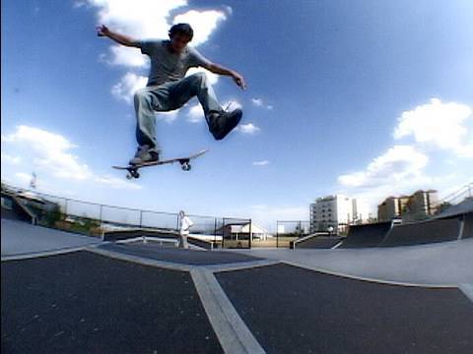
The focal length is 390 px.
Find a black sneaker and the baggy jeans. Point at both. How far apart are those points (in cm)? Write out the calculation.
Black sneaker: pixel (224, 122), depth ≈ 323.3 cm
Baggy jeans: pixel (170, 102), depth ≈ 319.9 cm
Gap in the image plane ≈ 46.3 cm
Depth gap = 323.3 - 319.9 = 3.4 cm
Straight-line distance = √(gap in the image plane² + depth gap²) = √(46.3² + 3.4²) = 46.4 cm
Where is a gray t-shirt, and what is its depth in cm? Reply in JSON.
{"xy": [169, 61], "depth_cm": 323.0}
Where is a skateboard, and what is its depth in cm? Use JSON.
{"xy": [160, 162], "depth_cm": 300.1}
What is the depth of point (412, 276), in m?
4.244
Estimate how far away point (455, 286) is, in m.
4.311
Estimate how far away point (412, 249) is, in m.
4.375
